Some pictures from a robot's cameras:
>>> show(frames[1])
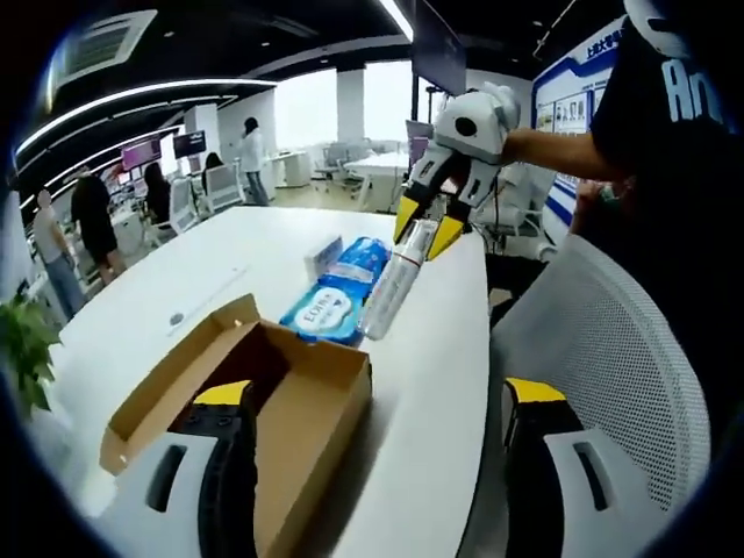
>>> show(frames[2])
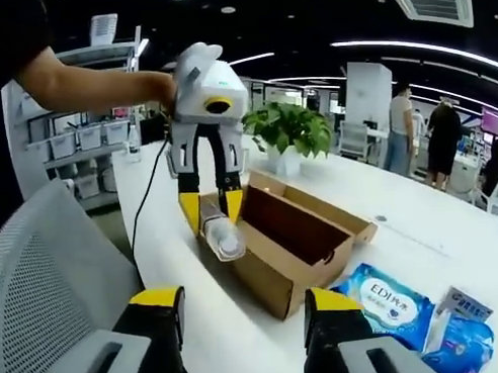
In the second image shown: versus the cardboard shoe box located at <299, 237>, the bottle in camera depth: closer
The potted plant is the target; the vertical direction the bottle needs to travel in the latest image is up.
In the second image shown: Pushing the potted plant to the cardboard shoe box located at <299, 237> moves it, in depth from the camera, closer
